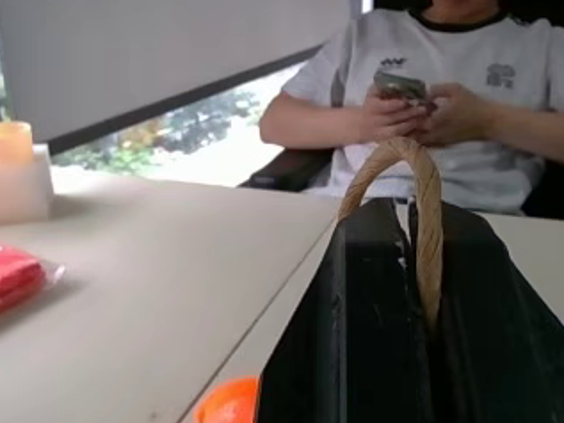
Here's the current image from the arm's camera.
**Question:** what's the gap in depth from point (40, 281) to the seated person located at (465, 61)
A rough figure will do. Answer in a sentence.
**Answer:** The seated person located at (465, 61) sits deeper in the scene than point (40, 281), by 58 cm.

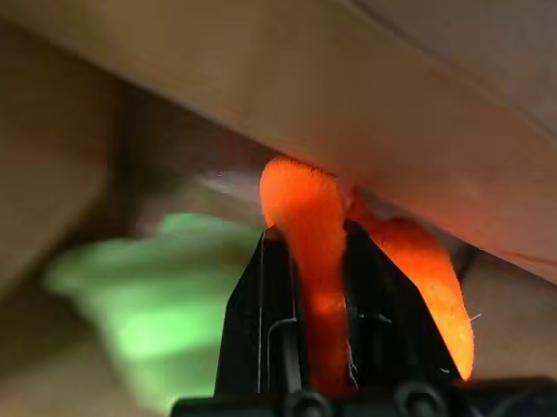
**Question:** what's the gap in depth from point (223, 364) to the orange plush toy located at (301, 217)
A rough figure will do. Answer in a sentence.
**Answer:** The orange plush toy located at (301, 217) sits deeper in the scene than point (223, 364), by 2 cm.

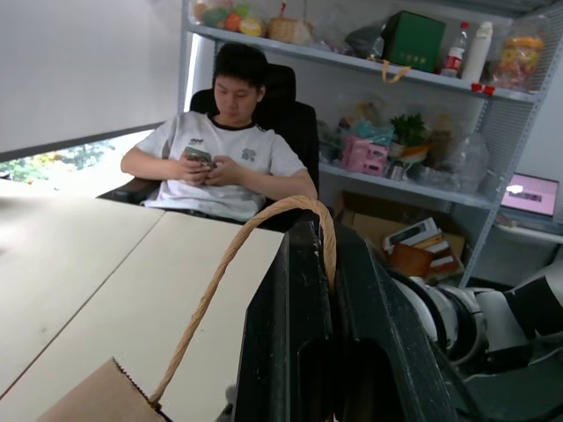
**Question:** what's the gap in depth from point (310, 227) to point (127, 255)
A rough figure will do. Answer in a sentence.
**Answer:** Point (127, 255) sits deeper in the scene than point (310, 227), by 47 cm.

